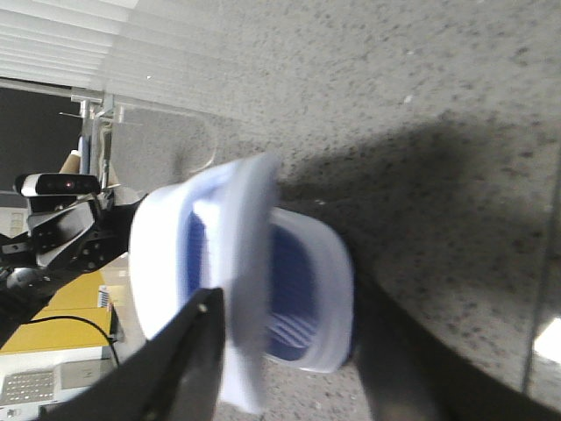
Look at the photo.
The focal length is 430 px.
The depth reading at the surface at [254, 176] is 13.9 cm.
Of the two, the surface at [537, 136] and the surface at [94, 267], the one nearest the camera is the surface at [537, 136].
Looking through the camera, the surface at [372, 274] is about 20.3 cm away.
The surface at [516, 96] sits 14.8 cm from the camera.
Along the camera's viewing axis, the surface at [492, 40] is 15.8 cm out.
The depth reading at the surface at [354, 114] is 22.4 cm.
